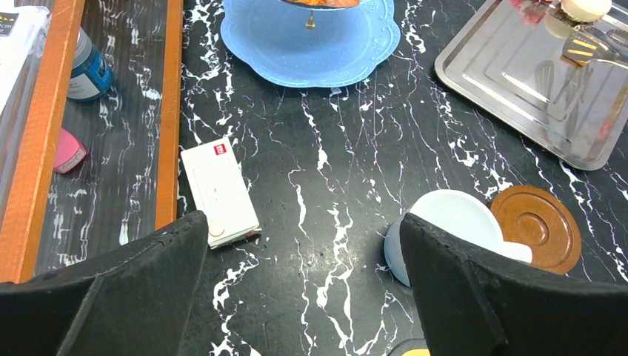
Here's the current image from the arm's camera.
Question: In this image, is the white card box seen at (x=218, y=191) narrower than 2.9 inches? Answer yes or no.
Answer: yes

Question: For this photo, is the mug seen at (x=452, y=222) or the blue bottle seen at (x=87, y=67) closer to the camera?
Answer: mug

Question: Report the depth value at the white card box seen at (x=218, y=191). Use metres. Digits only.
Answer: 0.338

